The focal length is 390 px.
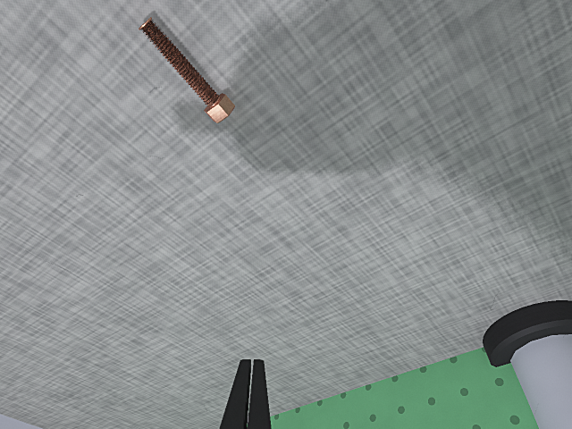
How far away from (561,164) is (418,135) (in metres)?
0.086

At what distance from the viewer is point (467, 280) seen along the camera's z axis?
288mm

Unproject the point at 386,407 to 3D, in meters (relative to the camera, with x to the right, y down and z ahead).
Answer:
(0.095, 0.181, 0.370)

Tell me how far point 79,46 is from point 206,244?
0.136m

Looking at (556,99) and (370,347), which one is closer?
(556,99)

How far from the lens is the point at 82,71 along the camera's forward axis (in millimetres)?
190

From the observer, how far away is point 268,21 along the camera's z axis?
0.174m

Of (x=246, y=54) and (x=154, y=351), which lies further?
(x=154, y=351)

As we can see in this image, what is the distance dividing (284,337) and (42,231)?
7.99 inches

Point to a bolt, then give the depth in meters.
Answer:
[189,71], 0.180 meters

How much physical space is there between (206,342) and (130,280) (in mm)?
96

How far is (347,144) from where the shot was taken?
21.5 centimetres

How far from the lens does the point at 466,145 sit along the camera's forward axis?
0.702 ft

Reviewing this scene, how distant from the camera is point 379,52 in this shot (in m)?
0.182

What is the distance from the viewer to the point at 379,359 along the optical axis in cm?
36.4

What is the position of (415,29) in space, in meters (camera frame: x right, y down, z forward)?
(0.058, -0.083, 0.176)

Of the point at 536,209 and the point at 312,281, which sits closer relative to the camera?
the point at 536,209

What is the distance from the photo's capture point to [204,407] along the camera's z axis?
0.436 metres
